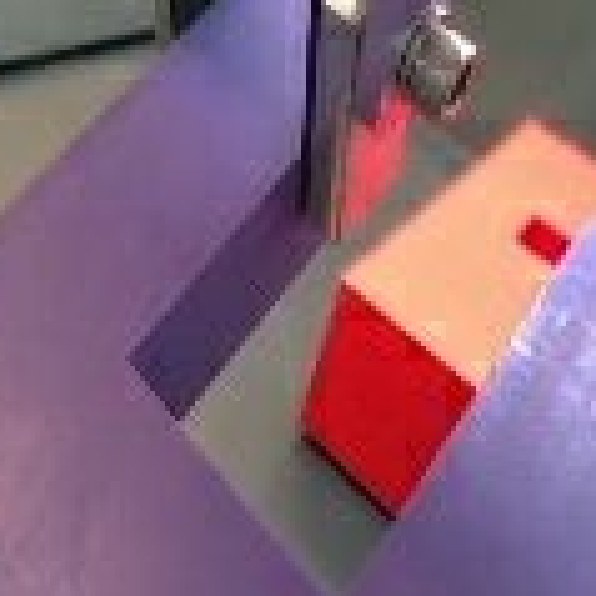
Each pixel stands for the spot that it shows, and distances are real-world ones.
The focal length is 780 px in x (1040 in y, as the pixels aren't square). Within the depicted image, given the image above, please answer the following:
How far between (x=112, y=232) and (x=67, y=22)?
297mm

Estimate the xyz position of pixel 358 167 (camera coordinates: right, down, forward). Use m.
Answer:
(0.014, -0.024, 0.190)

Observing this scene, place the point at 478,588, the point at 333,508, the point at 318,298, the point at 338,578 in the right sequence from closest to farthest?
the point at 478,588 → the point at 338,578 → the point at 333,508 → the point at 318,298

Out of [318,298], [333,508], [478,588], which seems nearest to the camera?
[478,588]

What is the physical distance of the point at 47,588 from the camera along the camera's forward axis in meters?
0.141

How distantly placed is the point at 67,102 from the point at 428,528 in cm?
31.3

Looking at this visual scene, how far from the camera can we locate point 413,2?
163 mm

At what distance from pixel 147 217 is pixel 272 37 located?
52 mm

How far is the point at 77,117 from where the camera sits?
0.398 metres

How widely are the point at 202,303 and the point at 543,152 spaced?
11.68 inches

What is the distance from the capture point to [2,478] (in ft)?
0.489

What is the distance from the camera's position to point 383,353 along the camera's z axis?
269 millimetres

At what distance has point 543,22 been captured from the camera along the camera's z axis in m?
0.519

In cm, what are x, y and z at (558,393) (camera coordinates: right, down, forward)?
(5.3, 1.4, 16.4)

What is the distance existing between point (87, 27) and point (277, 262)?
29.3 cm

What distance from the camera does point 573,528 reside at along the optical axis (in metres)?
0.153

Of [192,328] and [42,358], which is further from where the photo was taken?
[192,328]

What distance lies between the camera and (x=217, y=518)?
15.0 centimetres

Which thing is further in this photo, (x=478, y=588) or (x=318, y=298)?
(x=318, y=298)

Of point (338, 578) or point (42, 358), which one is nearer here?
point (42, 358)

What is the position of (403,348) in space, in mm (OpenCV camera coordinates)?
(34, 12, 264)

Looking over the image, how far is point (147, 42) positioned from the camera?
0.493 meters

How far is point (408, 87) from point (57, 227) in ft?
0.269
